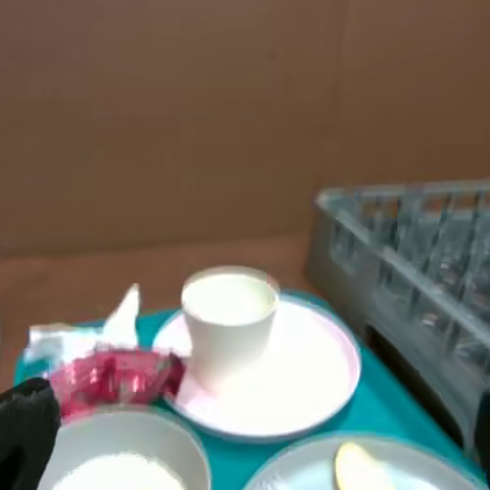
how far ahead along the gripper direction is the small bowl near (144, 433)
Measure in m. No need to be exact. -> 0.14 meters
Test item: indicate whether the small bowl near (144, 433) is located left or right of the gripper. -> left
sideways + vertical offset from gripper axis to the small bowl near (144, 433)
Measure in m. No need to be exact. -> left by 0.08 meters and down by 0.17 meters
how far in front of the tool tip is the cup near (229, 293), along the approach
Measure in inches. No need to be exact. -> 10 inches
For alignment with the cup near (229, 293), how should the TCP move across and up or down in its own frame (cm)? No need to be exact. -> left by 3 centimeters and down by 13 centimeters
